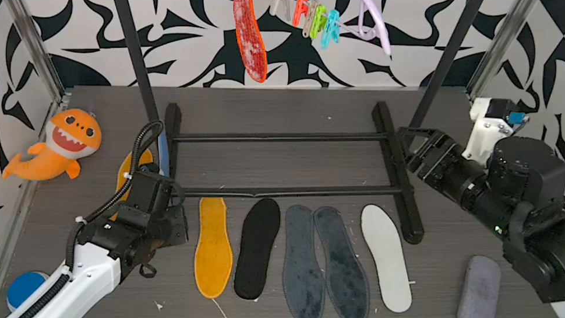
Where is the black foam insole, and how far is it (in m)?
(262, 224), 0.979 m
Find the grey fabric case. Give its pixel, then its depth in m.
(477, 304), 0.835 m
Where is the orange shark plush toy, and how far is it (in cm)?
(74, 135), 102.5 cm
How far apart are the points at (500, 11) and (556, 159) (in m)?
0.78
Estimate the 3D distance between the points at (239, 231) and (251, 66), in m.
0.36
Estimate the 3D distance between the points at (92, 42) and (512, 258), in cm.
103.9
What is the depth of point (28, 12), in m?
1.07
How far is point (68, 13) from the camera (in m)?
1.08
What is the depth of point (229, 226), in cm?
97.9
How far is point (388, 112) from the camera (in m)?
1.16
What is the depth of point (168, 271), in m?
0.92
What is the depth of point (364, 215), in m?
0.97
